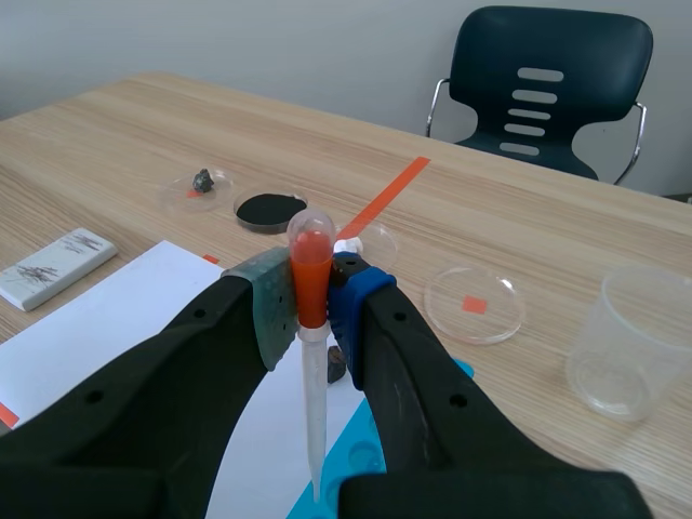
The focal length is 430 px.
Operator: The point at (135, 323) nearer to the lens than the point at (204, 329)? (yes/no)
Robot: No
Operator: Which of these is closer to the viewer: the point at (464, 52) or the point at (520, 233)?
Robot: The point at (520, 233)
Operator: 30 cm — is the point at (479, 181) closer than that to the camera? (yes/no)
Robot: No
